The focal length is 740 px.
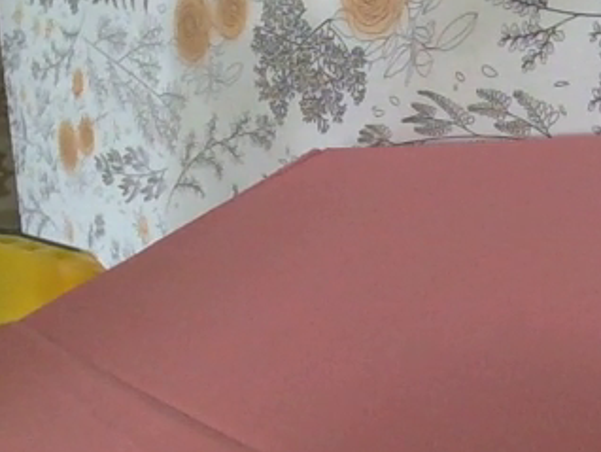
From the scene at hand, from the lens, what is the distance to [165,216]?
0.459 m

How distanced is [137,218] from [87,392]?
1.157 ft

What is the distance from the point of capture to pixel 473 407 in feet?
0.327

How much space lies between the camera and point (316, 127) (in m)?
0.327

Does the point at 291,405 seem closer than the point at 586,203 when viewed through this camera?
Yes

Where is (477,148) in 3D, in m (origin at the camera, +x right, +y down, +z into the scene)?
(0.052, -0.023, 0.214)

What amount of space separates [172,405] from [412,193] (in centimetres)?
9.2

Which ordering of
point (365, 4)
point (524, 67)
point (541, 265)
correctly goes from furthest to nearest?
1. point (365, 4)
2. point (524, 67)
3. point (541, 265)

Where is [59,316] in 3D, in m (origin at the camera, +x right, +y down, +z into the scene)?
(-0.064, 0.024, 0.203)

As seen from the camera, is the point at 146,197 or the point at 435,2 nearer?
the point at 435,2

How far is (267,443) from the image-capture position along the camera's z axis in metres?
0.110

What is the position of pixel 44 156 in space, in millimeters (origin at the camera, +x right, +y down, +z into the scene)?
(-209, -57, 627)

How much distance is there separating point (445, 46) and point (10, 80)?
1.718ft

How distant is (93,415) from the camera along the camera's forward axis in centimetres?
13.9

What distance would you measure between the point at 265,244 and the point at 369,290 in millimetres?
56

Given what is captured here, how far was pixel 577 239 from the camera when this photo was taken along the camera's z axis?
0.134 meters

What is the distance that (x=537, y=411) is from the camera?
9.4 centimetres

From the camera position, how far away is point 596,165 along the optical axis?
0.166 metres

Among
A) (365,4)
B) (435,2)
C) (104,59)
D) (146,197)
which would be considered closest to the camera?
(435,2)

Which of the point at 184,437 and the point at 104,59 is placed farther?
the point at 104,59

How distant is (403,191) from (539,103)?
0.215 feet

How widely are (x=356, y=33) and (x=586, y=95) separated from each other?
0.363ft

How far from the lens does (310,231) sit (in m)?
0.195
